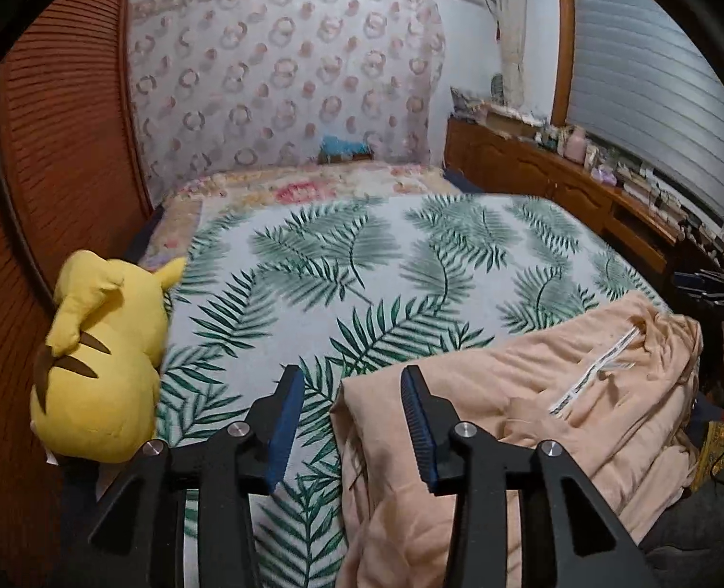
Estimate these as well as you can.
1. The surface at 242,144 vs the surface at 555,269: how much deeper into the scene is the first?
Roughly 1.3 meters.
2. Verify: the surface at 492,180 has smaller depth from the camera than the surface at 358,178. Yes or no?
No.
3. How far is the surface at 358,178 from the surface at 186,140?
Roughly 1.2 meters.
4. Is the surface at 186,140 or is the surface at 211,400 the farther one from the camera?
The surface at 186,140.
5. What is the distance between the surface at 555,269 and the surface at 492,180, measured point to point?
Roughly 1.7 meters.
6. Does the surface at 519,225 sit beyond the 0.7 meters mark from the camera? Yes or no?
No.
7. how far is the surface at 519,225 from the surface at 242,144 in real life
Roughly 1.8 meters.
